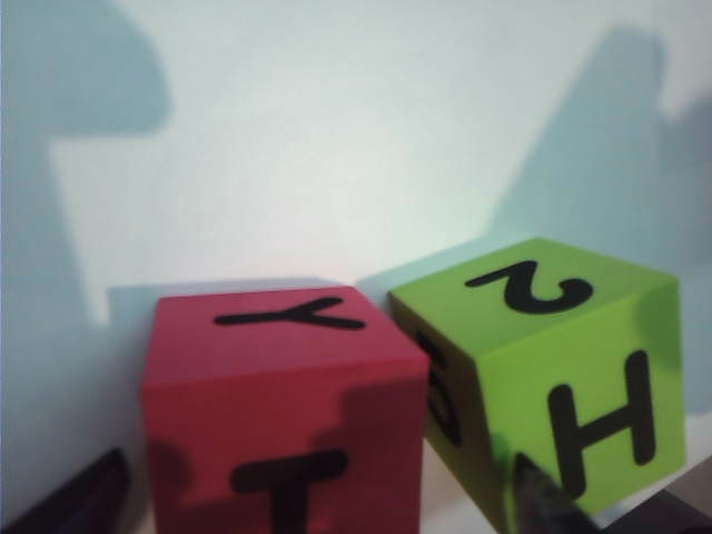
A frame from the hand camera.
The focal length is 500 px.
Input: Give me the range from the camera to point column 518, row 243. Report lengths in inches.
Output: About 6.1 inches.
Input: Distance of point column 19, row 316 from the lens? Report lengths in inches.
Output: About 4.6 inches.
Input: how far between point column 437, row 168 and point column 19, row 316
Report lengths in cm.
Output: About 11.0 centimetres.
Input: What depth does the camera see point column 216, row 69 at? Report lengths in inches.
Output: About 4.7 inches.
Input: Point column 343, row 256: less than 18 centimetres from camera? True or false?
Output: True.
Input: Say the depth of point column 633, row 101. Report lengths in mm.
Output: About 156 millimetres.
